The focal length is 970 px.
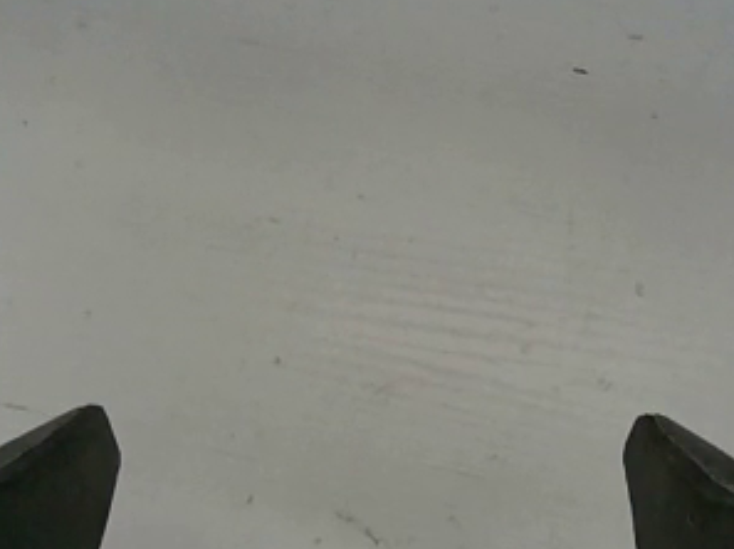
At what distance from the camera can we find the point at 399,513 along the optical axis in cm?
29.0

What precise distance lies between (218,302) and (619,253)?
12.6 centimetres

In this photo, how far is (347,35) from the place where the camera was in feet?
1.055

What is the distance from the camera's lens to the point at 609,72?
312 mm

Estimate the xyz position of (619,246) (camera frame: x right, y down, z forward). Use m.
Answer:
(0.079, -0.009, 0.301)

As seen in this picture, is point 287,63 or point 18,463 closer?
point 18,463

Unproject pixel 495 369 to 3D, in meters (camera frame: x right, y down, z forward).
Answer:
(0.040, 0.030, 0.296)

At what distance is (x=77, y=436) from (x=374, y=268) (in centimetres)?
17.7

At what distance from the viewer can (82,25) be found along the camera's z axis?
1.081ft

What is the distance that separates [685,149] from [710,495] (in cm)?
21.5

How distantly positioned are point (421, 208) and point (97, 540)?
185 millimetres

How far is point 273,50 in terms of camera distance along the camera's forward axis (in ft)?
1.058

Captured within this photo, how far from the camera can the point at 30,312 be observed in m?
0.311

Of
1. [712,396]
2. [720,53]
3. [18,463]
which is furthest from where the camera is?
[720,53]

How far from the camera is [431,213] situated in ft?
1.009

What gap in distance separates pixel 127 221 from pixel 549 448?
152 mm

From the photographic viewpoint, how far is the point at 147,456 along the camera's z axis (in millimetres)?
299

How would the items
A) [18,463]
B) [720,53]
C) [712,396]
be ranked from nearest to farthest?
[18,463] → [712,396] → [720,53]

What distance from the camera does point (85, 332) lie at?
0.309m

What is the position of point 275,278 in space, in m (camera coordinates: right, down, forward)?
(-0.029, 0.002, 0.307)

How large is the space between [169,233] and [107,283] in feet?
0.082

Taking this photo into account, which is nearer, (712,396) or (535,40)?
(712,396)
